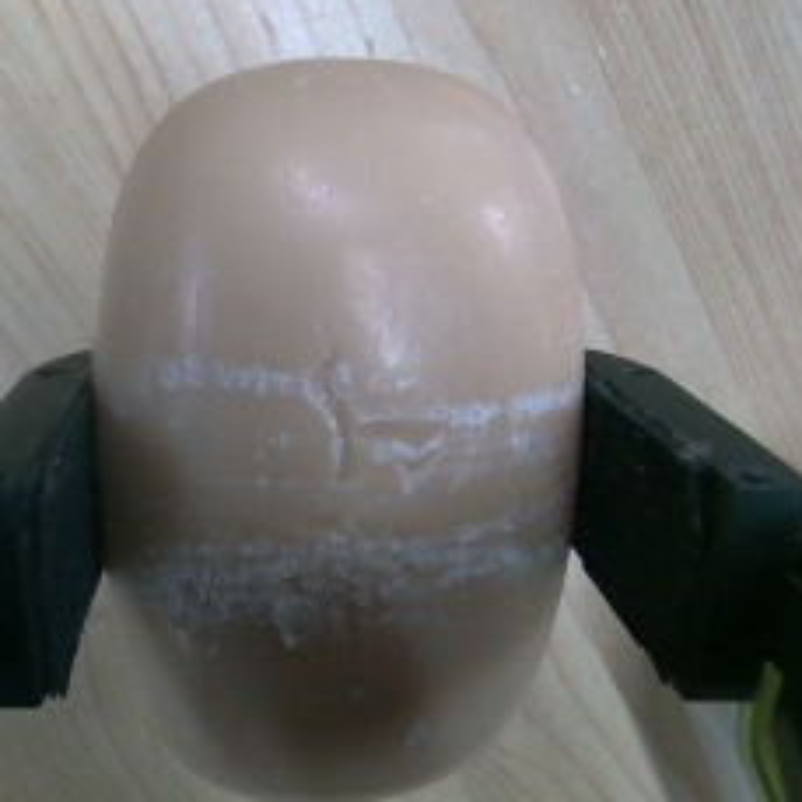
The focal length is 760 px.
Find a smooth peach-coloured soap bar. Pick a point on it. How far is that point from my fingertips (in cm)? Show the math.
Where the fingertips would meet: at (353, 425), depth ≈ 11.2 cm
Smooth peach-coloured soap bar: at (337, 383), depth ≈ 7.1 cm
Forward = object depth − fingertip depth = 7.1 − 11.2 = -4.1 cm
Right of the fingertips ≈ -0.5 cm
Down from the fingertips ≈ -0.6 cm
Straight-line distance = √(forward² + right² + down²) = √((-4.1)² + (-0.5)² + (-0.6)²) = 4.2 cm
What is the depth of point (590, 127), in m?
0.136
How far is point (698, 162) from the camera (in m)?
0.139
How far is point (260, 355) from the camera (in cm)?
7.2
